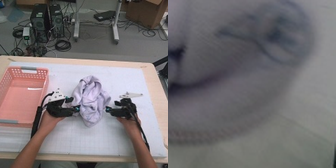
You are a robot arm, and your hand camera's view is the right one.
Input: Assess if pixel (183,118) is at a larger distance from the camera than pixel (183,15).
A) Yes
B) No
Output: A) Yes
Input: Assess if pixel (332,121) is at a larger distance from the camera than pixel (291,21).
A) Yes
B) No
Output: A) Yes
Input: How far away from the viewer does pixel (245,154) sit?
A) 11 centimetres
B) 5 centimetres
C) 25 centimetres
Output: A) 11 centimetres
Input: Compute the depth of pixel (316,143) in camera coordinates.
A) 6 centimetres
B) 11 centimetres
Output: B) 11 centimetres
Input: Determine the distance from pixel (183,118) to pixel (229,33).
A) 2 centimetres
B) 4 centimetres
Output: B) 4 centimetres
